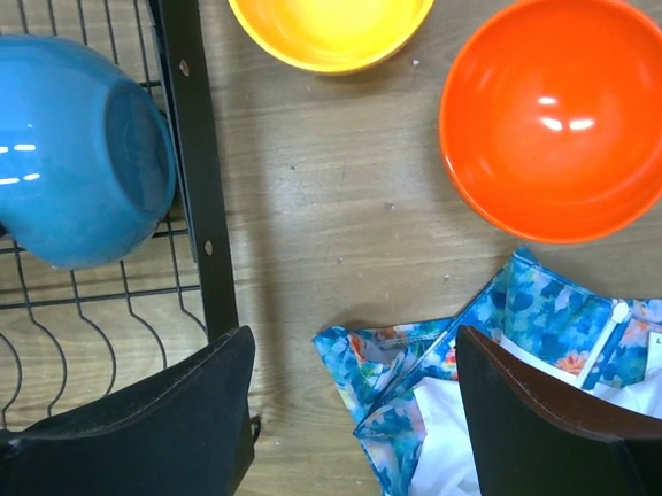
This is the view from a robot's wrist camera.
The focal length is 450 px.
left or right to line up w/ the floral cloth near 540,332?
Right
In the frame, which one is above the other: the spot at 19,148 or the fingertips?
The spot at 19,148
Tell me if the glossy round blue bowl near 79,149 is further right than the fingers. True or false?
False
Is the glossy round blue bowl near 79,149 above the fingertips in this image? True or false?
True
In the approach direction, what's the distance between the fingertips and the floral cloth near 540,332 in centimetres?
5.6 centimeters
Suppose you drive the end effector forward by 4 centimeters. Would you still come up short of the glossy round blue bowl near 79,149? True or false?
True
